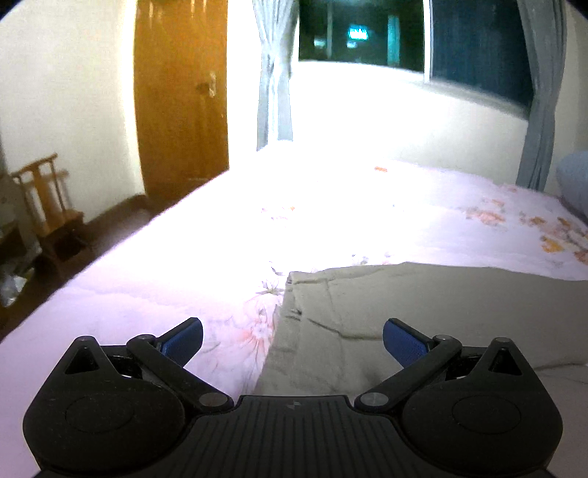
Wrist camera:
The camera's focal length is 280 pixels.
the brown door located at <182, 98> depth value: 152.3 cm
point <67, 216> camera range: 112.7 cm
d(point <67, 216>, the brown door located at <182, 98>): 104.7 cm
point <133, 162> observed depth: 182.4 cm
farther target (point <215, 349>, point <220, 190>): point <220, 190>
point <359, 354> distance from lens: 24.6 cm
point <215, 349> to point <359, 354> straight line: 14.3 cm
